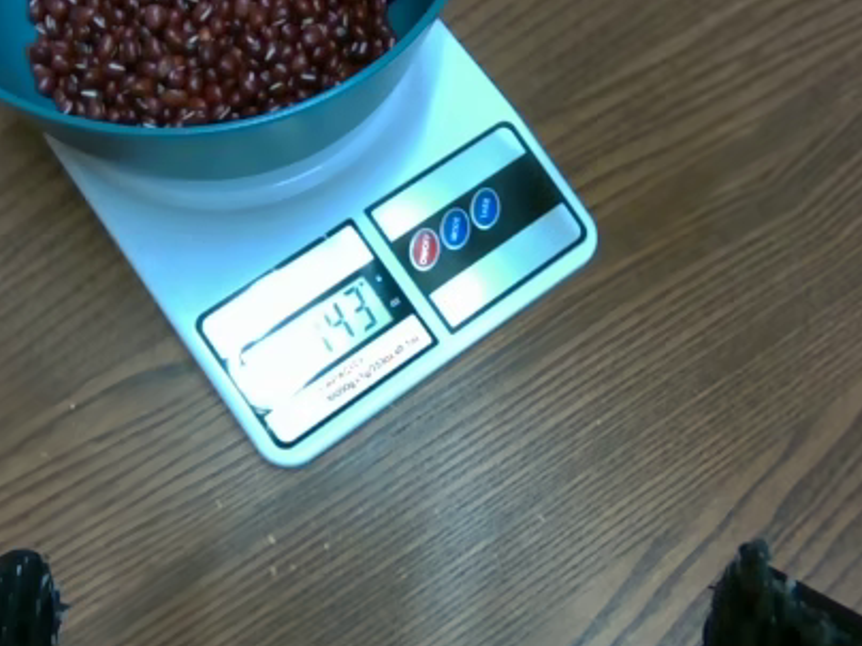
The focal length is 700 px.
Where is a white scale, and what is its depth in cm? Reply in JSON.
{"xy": [338, 267], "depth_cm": 24.9}
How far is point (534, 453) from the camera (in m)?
0.259
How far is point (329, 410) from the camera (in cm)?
24.1
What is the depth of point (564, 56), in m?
0.299
